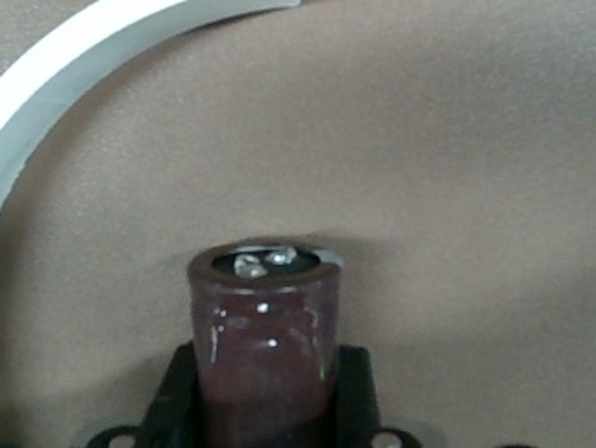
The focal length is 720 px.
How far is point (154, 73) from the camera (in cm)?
15.6
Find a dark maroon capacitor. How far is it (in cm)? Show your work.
Position in the image: (261, 297)
Edges: (206, 410), (326, 410)
Size in pixels = 326 - 206 = 120 px
True size ≈ 2.2 cm
Distance from the camera = focal length * true size / size in pixels = 720 * 2.2 / 120 = 13.2 cm
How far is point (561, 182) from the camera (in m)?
0.16
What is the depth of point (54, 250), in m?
0.16
